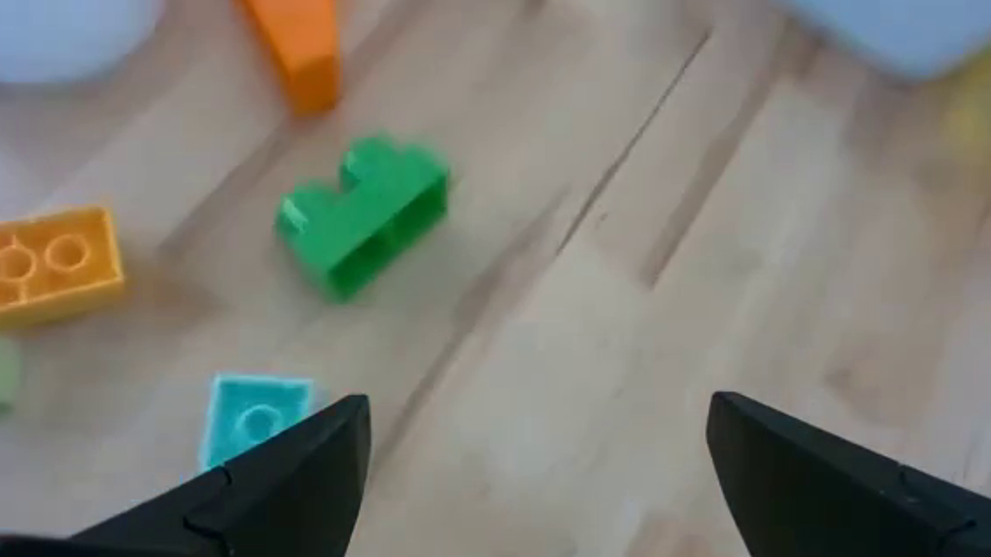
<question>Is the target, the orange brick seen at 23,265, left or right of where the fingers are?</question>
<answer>left</answer>
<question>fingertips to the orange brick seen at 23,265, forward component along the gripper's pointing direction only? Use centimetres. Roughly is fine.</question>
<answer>9</answer>
